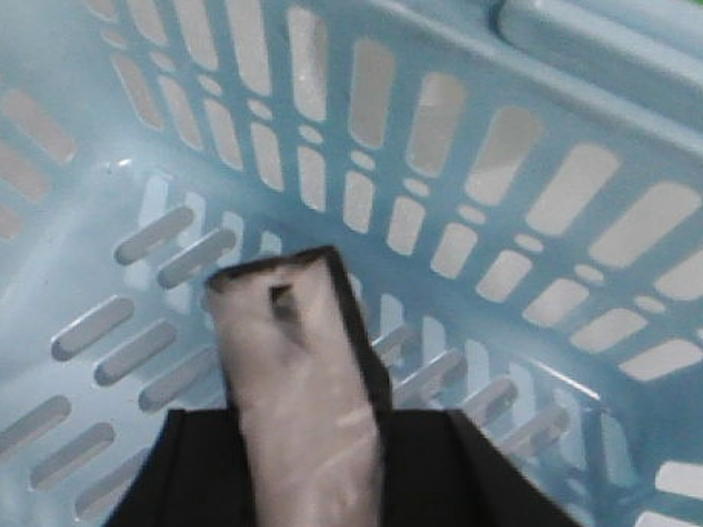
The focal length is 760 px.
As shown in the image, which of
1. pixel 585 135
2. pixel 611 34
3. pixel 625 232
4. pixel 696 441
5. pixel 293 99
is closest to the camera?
pixel 611 34

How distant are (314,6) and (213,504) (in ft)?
0.422

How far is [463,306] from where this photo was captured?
30.9 cm

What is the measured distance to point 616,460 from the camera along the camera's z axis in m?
0.301

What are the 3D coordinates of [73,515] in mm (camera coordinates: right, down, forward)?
(-110, 100, 294)

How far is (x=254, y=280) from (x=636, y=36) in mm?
89

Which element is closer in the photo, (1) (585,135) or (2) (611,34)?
(2) (611,34)

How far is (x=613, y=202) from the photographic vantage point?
19.1 centimetres

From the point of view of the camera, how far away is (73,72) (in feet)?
0.889

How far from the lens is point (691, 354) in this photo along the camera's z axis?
0.243m

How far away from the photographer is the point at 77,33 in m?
0.254

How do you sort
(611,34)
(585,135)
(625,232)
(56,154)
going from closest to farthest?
(611,34), (585,135), (625,232), (56,154)

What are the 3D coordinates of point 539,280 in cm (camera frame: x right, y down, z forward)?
(6.2, 0.6, 25.6)

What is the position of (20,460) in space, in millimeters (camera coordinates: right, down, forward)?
(-133, 79, 299)

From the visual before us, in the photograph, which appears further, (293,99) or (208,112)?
(208,112)

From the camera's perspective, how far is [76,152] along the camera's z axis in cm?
30.6

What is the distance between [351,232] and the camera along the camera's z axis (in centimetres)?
30.5

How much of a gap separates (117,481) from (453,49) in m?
0.219

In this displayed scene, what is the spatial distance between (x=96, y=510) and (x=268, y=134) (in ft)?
0.536

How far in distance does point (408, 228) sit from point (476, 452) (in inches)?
7.02

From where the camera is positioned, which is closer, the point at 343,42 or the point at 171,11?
the point at 343,42

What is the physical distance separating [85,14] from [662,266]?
191mm

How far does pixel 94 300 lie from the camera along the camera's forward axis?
1.038 ft
